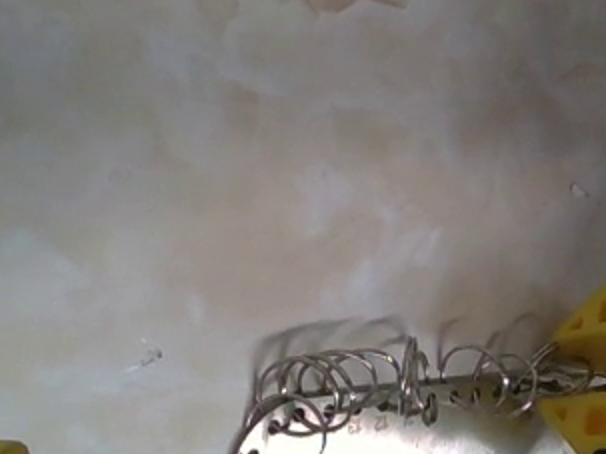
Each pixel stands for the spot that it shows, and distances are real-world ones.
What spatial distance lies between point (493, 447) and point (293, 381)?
3.38 inches

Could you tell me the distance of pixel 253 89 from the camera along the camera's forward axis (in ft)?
0.720

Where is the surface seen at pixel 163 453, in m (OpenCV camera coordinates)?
(-0.035, 0.057, 0.204)

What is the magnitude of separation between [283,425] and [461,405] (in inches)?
2.70

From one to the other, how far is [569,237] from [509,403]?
6.9 cm

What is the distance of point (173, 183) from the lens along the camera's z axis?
20.6 cm

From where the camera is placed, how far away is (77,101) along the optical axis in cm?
19.3

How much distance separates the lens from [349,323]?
0.236 metres

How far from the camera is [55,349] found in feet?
0.621

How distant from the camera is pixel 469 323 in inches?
10.39

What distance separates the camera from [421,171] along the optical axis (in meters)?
0.253

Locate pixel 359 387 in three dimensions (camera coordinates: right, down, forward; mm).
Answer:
(17, 48, 237)

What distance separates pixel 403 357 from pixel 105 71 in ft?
0.406

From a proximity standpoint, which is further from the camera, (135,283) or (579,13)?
(579,13)

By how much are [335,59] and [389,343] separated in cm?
8.9

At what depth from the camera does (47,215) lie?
0.618 feet

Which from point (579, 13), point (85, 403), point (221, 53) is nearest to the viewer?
point (85, 403)

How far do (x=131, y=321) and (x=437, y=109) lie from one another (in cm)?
12.2

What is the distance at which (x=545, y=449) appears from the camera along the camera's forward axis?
28.2cm

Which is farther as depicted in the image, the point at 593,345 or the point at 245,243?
the point at 593,345

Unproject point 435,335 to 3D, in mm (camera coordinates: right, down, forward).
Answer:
(43, 35, 255)

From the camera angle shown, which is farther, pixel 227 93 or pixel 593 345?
pixel 593 345

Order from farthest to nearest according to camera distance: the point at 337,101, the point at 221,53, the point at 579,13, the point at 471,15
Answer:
the point at 579,13, the point at 471,15, the point at 337,101, the point at 221,53
